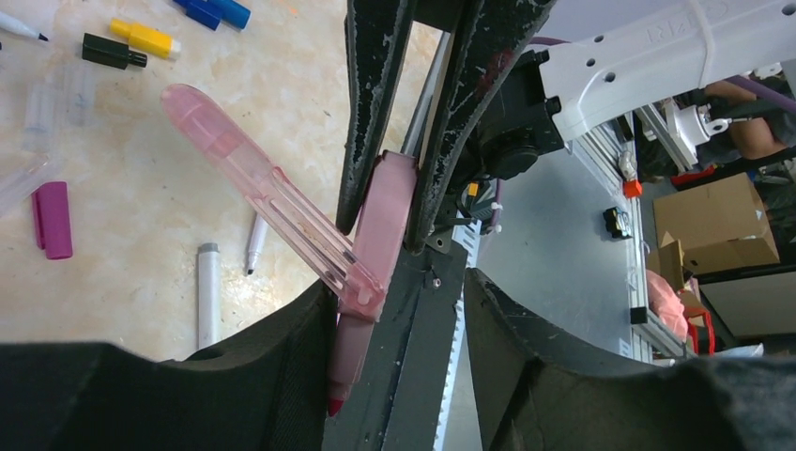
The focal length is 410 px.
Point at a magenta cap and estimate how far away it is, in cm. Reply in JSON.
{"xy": [51, 197], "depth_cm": 21.5}
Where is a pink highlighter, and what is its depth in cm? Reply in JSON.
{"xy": [355, 268], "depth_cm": 11.0}
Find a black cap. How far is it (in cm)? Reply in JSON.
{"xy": [106, 52], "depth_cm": 25.3}
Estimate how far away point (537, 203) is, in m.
0.58
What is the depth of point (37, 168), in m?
0.22
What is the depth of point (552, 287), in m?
0.54
